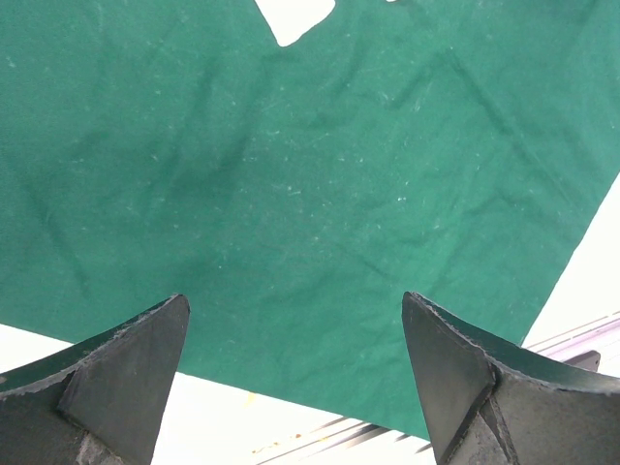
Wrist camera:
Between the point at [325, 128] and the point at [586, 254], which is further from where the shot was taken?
The point at [586, 254]
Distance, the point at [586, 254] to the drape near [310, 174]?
Around 40.5cm
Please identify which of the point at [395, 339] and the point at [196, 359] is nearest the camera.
The point at [196, 359]
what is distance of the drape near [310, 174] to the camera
Around 26.0cm
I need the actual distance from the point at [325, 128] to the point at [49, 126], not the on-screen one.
Around 15.7cm
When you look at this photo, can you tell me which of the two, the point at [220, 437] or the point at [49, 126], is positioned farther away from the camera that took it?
The point at [220, 437]
